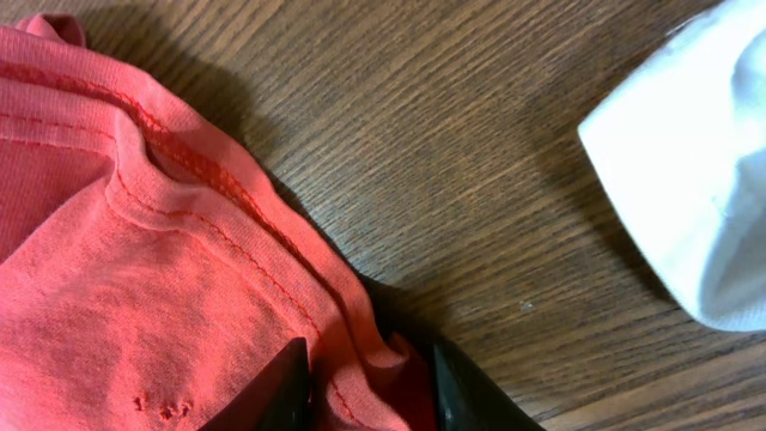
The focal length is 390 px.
[request] How much do the fingers need to go left or right to get in line with the red fabric @ [169, 273]? No need to be exact.
[reply] I'd say 6 centimetres to the left.
[request] in my own camera frame should I move up or down so I'm pointing straight at the red fabric @ [169, 273]
[reply] Nudge it up.
